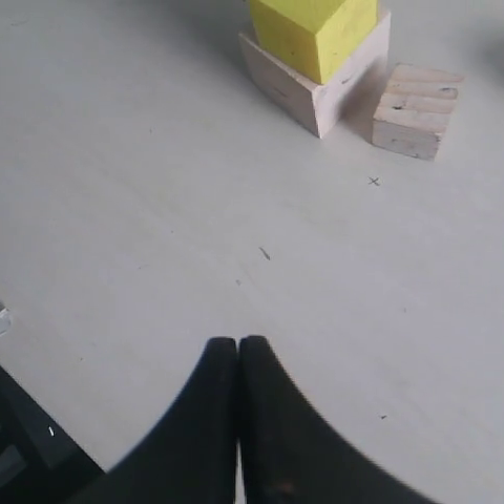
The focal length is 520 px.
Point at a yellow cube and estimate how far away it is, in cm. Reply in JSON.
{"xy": [313, 36], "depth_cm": 32.8}
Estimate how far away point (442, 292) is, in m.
0.390
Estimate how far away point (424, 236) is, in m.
0.404
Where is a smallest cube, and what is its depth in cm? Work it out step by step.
Location: (418, 102)
Edges: (400, 154), (428, 69)
Size in the image = √((428 − 400)² + (154 − 69)²) = 89 px
Real size ≈ 6.7 cm
Distance from the camera = focal length × real size / size in the image = 520 × 6.7 / 89 = 39.1 cm
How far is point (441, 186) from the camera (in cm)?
41.0
